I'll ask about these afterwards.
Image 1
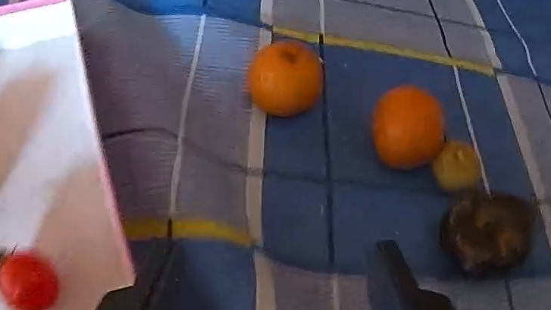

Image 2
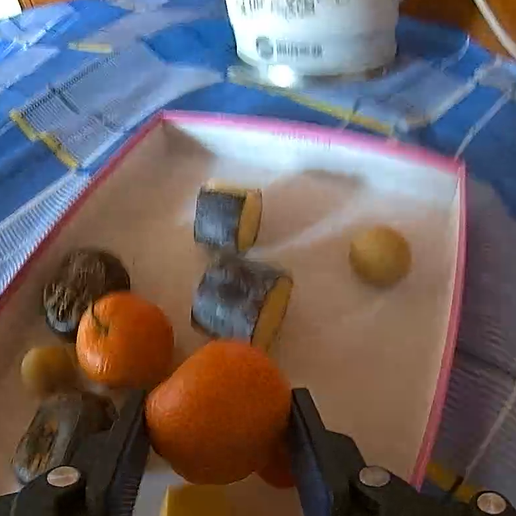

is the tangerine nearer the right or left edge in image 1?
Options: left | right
right
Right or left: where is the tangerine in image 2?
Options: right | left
left
